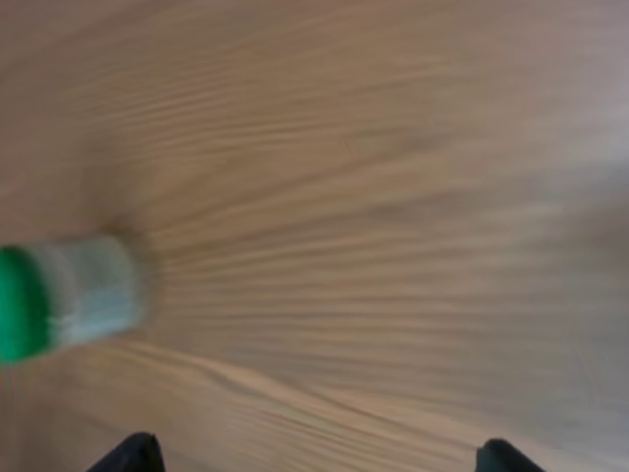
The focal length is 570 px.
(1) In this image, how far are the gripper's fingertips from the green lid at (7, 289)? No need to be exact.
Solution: 27 centimeters
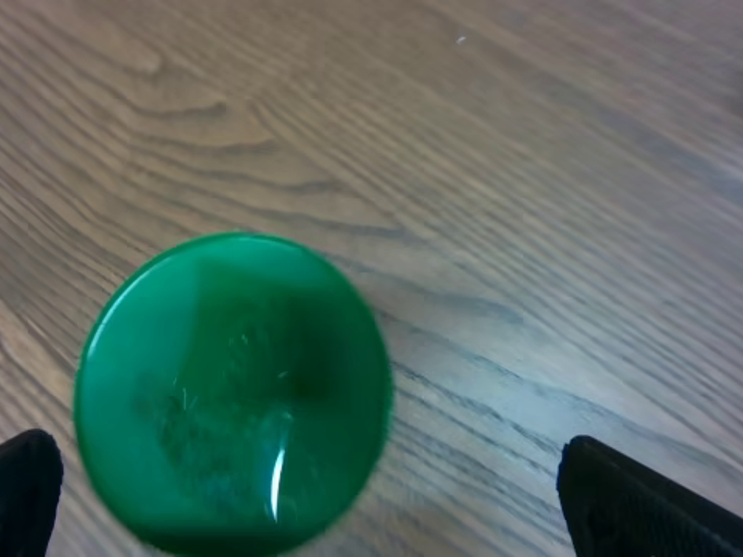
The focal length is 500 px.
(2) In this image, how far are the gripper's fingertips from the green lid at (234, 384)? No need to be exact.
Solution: 2 centimeters
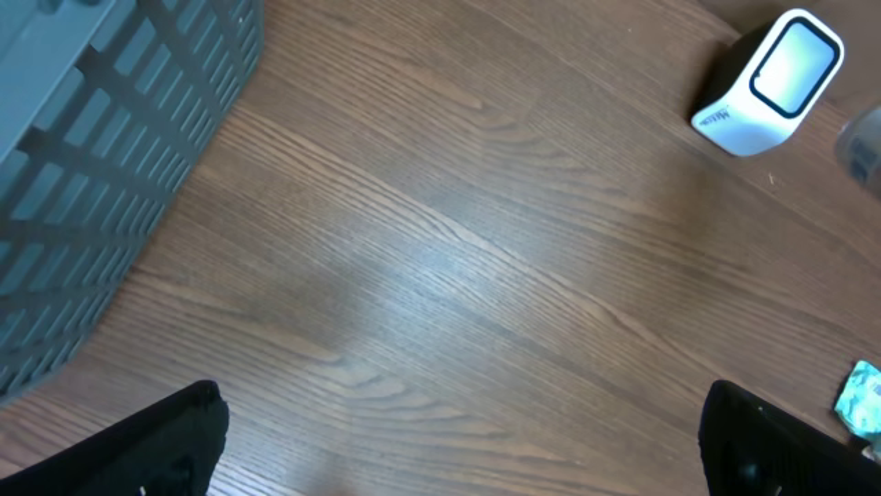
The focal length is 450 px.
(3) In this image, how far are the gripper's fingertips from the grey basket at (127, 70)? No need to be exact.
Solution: 20 centimeters
